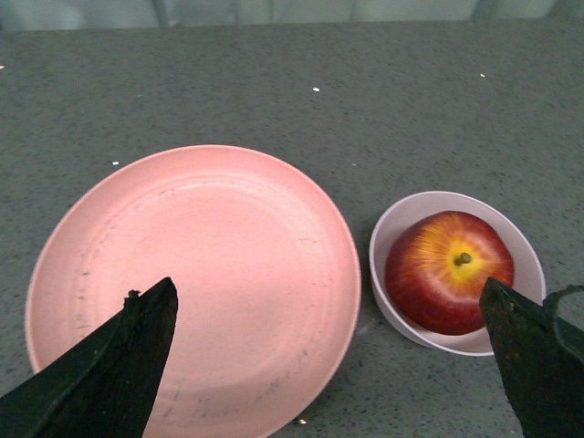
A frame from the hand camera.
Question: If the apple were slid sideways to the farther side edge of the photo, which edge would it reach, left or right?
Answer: left

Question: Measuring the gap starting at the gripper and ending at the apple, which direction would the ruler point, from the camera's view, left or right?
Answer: right

